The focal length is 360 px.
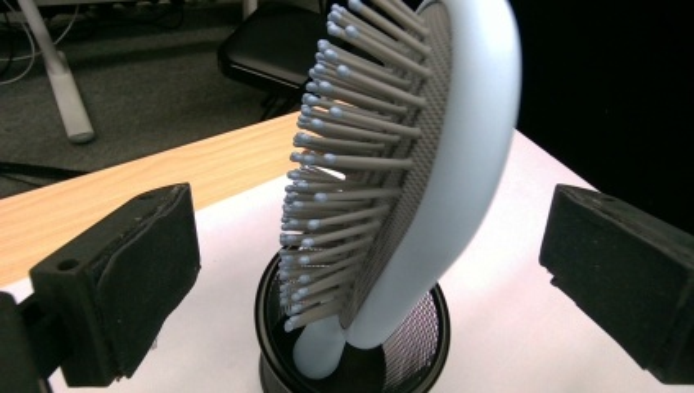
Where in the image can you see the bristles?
(344, 148)

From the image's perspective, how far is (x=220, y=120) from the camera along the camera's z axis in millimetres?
1320

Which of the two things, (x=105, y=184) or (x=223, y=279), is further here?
(x=105, y=184)

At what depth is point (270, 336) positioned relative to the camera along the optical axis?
0.148 m

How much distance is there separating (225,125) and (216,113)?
0.235 ft

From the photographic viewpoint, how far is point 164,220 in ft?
0.253

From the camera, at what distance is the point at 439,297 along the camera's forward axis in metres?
0.176

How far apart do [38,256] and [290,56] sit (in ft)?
2.457

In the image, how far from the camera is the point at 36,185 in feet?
3.293

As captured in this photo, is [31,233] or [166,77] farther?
[166,77]

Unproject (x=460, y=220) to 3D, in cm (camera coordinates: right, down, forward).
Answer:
(2.0, 0.4, 6.2)

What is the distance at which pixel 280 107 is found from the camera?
54.68 inches

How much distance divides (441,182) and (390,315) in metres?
0.045

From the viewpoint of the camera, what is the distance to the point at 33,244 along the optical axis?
0.879 feet

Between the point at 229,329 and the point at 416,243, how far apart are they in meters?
0.210

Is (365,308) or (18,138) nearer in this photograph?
(365,308)

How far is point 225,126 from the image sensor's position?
130.3cm

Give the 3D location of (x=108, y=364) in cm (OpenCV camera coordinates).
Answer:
(-4.3, 3.0, 6.3)
